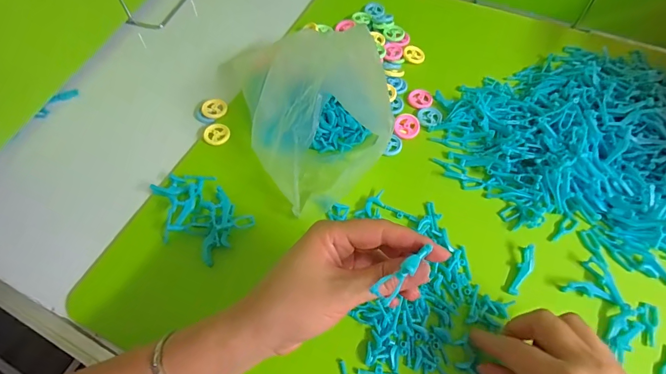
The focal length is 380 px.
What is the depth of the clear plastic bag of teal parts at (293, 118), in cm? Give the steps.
Opposite edges: (282, 37), (338, 201)
True size ~ 17.0 cm
Size in the image = sqrt((338 - 282)**2 + (201 - 37)**2) = 173 px
Depth = focal length * true size / size in the image = 380 * 17.0 / 173 = 37.3 cm
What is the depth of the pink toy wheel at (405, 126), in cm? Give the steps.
Opposite edges: (394, 126), (420, 126)
True size ~ 3.0 cm
Size in the image = 420 - 394 = 26 px
Depth = focal length * true size / size in the image = 380 * 3.0 / 26 = 43.8 cm
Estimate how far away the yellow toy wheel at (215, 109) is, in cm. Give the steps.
Opposite edges: (200, 109), (227, 109)
True size ~ 3.2 cm
Size in the image = 227 - 200 = 27 px
Depth = focal length * true size / size in the image = 380 * 3.2 / 27 = 45.0 cm
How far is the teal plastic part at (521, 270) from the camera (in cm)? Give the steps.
Opposite edges: (531, 244), (514, 295)
True size ~ 4.9 cm
Size in the image = sqrt((531 - 514)**2 + (295 - 244)**2) = 54 px
Depth = focal length * true size / size in the image = 380 * 4.9 / 54 = 34.5 cm
